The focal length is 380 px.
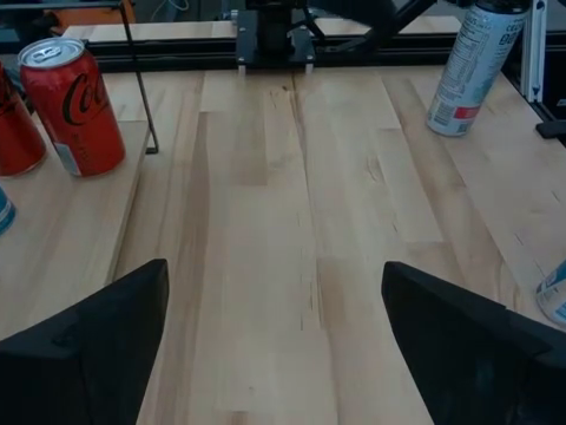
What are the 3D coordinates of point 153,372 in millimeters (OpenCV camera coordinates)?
(-106, 130, 301)

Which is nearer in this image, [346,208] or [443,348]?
[443,348]

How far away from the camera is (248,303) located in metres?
0.35

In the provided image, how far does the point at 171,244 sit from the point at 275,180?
0.476ft

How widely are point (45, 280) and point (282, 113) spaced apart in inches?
14.50

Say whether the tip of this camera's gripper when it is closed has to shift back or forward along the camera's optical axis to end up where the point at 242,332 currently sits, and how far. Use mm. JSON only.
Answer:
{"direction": "forward", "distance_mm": 219}

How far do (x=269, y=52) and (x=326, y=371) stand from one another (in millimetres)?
490

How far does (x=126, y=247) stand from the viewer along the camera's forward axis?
15.00 inches

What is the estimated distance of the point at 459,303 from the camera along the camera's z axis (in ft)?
0.27

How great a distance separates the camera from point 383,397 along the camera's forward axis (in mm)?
301

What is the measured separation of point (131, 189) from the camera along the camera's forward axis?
38.0 cm

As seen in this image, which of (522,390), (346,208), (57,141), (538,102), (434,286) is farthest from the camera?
(538,102)

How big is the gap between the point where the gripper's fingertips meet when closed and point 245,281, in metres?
0.26

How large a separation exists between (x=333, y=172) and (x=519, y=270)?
8.42 inches

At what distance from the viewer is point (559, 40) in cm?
66.6

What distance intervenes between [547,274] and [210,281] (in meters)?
0.32

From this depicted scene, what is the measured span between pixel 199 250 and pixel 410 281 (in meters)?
0.31

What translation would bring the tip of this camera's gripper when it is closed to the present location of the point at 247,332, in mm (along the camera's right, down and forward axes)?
(-33, 84, 219)

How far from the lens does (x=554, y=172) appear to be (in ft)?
1.58

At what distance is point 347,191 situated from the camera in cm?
44.6

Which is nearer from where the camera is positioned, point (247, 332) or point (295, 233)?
point (247, 332)

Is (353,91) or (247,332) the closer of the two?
(247,332)

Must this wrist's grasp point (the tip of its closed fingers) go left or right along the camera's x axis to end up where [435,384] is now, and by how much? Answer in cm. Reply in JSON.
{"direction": "right", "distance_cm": 3.3}

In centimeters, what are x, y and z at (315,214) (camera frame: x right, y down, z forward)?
(3.4, 0.2, 42.2)

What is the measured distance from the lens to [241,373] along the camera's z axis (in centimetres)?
30.6

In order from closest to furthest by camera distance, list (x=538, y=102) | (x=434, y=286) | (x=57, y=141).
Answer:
(x=434, y=286) → (x=57, y=141) → (x=538, y=102)

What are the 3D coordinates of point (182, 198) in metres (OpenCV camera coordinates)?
(-0.116, -0.015, 0.429)
